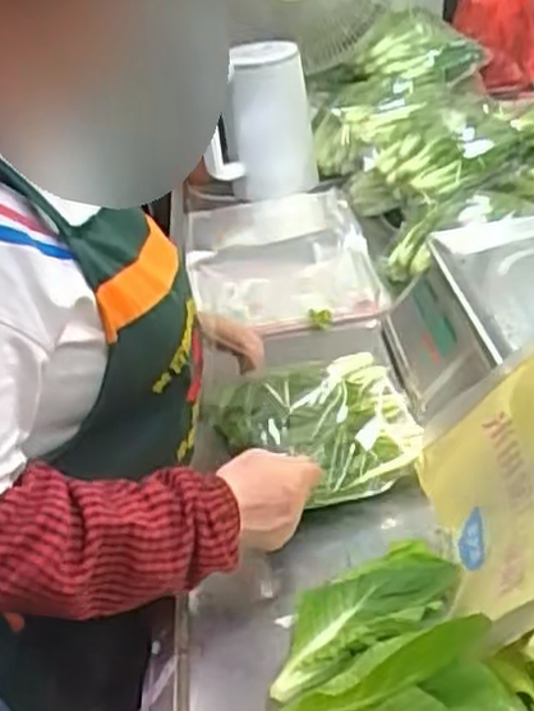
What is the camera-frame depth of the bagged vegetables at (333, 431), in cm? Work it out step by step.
Edges: (229, 452), (413, 416)
Real span parallel to the image plane: about 18.7 cm
Span in pixels = sqrt((413 - 229)^2 + (452 - 416)^2) = 187 px
Focal length: about 910 px
Depth = focal length * real span / span in pixels = 910 * 18.7 / 187 = 91.0 cm
